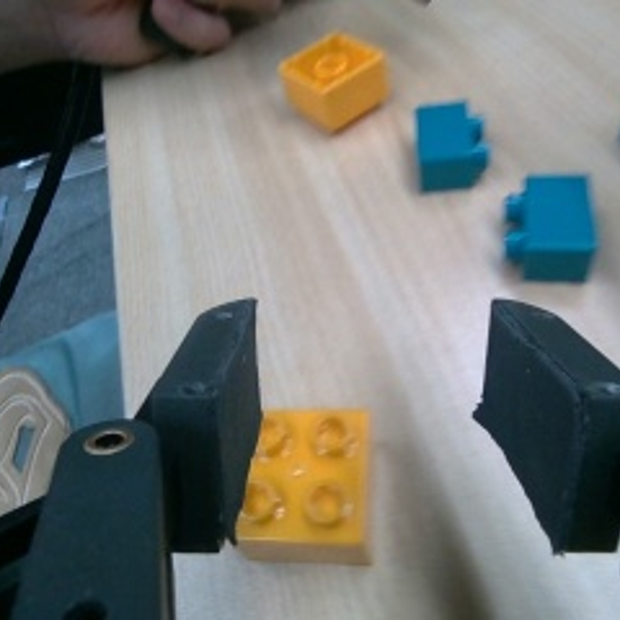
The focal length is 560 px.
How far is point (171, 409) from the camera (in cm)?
7.3
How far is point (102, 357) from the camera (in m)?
0.263
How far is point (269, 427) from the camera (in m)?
0.133
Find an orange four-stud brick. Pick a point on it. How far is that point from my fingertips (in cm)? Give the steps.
Where the fingertips would meet: pixel (370, 352), depth ≈ 11.2 cm
Orange four-stud brick: pixel (306, 486), depth ≈ 12.5 cm
Forward = object depth - fingertip depth = 12.5 - 11.2 = 1.3 cm
Right of the fingertips ≈ -1.3 cm
Down from the fingertips ≈ 3.1 cm
Total distance = sqrt(forward^2 + right^2 + down^2) = sqrt(1.3^2 + (-1.3)^2 + 3.1^2) = 3.6 cm
